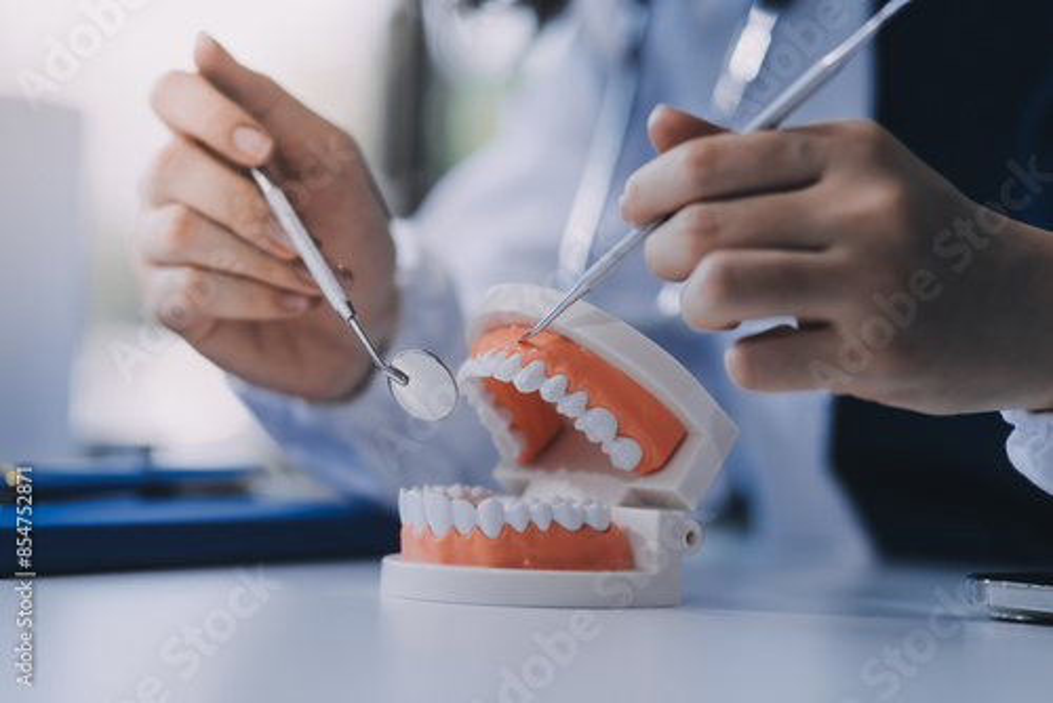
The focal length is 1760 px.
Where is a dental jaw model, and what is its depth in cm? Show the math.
Position in the image: (567, 468)
Endpoints: (474, 603), (647, 342)
Apparent size = √((647 - 474)² + (603 - 342)²) = 313 px
Real size ≈ 9.0 cm
Distance = focal length · real size / apparent size = 1760 · 9.0 / 313 = 50.6 cm
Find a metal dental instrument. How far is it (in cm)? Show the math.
Position in the image: (409, 365)
Endpoints: (251, 169), (445, 417)
Apparent size = √((445 - 251)² + (417 - 169)²) = 315 px
Real size ≈ 9.7 cm
Distance = focal length · real size / apparent size = 1760 · 9.7 / 315 = 54.2 cm
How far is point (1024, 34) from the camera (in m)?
0.66
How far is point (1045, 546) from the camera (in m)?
0.68
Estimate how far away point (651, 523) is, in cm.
50.4
